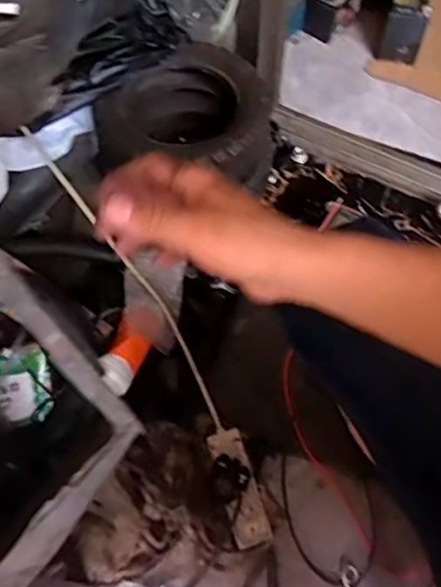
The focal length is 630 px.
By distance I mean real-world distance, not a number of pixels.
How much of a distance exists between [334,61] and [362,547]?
82.6 cm

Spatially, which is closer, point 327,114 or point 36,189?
point 36,189

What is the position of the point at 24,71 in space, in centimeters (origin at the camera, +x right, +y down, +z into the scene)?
(-15.1, -17.3, 47.7)

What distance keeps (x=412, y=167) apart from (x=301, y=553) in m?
0.619

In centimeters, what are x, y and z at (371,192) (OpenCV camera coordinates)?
(25.4, -17.1, 101.9)

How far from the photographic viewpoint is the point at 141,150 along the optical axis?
2.778 ft

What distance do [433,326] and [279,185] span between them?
0.634m

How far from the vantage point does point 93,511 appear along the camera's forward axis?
790 mm

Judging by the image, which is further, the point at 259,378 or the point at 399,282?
the point at 259,378

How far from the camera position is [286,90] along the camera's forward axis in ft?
3.636

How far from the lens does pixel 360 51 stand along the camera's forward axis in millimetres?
1163

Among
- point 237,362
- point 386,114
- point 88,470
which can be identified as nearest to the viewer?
point 88,470

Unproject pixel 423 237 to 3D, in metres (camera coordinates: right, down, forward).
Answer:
(0.326, -0.094, 0.984)

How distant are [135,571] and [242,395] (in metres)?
0.256

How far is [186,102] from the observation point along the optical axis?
991 mm

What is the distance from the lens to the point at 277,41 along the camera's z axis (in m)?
0.941

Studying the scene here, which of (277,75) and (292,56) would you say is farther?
(292,56)

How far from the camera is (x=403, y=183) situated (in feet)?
3.364

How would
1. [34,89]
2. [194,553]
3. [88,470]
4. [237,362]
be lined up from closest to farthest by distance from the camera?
[88,470] < [34,89] < [194,553] < [237,362]

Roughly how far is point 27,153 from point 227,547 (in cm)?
58.5

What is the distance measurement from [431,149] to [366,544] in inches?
25.19

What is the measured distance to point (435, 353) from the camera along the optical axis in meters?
0.433

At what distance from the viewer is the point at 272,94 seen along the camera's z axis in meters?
0.961
